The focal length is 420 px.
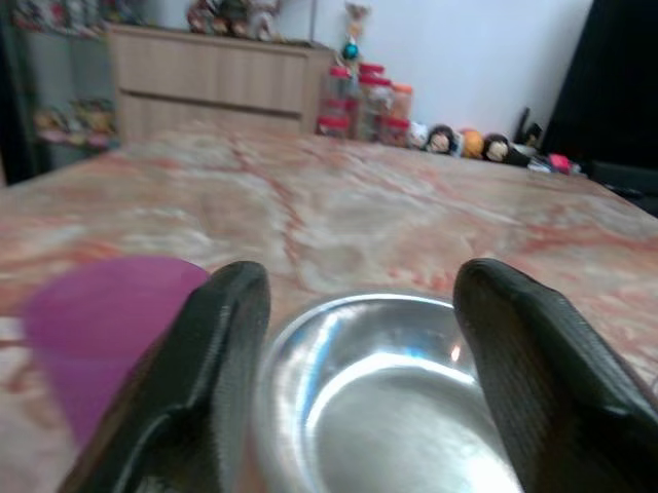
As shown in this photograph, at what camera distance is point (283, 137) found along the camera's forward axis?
85.3 cm

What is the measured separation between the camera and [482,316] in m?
0.09

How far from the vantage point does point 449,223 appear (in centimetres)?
53.4

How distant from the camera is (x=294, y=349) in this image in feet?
0.72

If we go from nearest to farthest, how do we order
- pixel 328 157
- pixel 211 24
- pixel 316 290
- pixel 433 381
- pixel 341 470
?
pixel 341 470 < pixel 433 381 < pixel 316 290 < pixel 328 157 < pixel 211 24

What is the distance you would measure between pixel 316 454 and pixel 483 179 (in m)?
0.67

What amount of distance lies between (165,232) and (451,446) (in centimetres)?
31.3

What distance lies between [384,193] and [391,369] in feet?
1.26

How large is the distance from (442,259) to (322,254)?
0.12 metres

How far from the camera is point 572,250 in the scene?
0.51 m

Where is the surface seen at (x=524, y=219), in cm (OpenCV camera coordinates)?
(26.9, -3.8, 58.7)

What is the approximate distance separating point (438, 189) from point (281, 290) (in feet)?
1.33

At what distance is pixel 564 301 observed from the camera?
0.07m

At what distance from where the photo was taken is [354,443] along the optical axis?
21.2 centimetres

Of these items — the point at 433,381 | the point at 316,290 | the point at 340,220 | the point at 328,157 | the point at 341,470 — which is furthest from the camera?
the point at 328,157

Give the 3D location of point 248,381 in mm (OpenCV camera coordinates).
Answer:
(-16, 25, 79)

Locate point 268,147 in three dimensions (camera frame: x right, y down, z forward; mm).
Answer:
(-114, -179, 762)

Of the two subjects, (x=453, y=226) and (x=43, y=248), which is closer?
(x=43, y=248)

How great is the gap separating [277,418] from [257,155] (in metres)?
0.57

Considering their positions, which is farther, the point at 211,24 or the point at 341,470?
the point at 211,24

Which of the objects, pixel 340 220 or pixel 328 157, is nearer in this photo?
pixel 340 220

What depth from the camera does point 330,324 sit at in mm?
240

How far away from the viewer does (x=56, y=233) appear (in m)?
0.38
